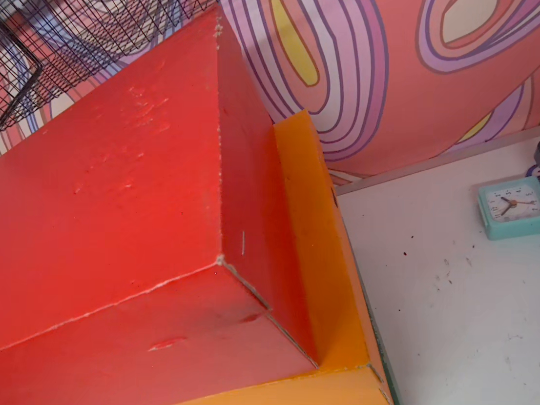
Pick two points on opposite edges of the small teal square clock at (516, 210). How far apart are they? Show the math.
True size ≈ 6.8 cm
Opposite edges: (509, 181), (522, 235)
Size in the image = sqrt((522 - 509)^2 + (235 - 181)^2) = 56 px
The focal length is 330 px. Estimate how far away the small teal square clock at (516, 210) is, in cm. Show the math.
Distance from the camera = focal length * true size / size in the image = 330 * 6.8 / 56 = 40.1 cm
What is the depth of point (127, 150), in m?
0.209
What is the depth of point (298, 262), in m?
0.241
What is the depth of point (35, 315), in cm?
16.1
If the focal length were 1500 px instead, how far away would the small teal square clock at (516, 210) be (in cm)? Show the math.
Distance from the camera = focal length * true size / size in the image = 1500 * 6.8 / 56 = 182.1 cm
